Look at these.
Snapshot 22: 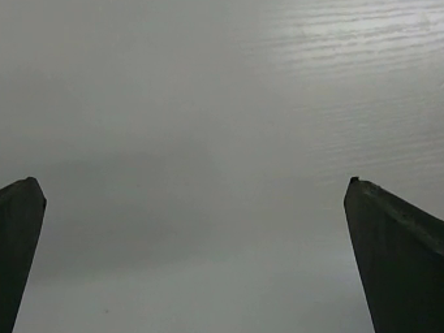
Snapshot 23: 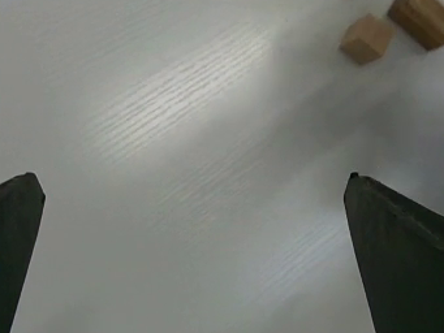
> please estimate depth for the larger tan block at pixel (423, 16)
46.7 cm from the camera.
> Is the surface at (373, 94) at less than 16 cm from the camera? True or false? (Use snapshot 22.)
false
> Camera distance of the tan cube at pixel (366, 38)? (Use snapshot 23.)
I'd say 44.1 cm.
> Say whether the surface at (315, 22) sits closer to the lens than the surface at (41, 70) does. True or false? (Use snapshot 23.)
false
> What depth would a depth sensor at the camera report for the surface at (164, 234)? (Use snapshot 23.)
Close to 39.1 cm.
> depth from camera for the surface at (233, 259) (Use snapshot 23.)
It's roughly 40.8 cm from the lens.
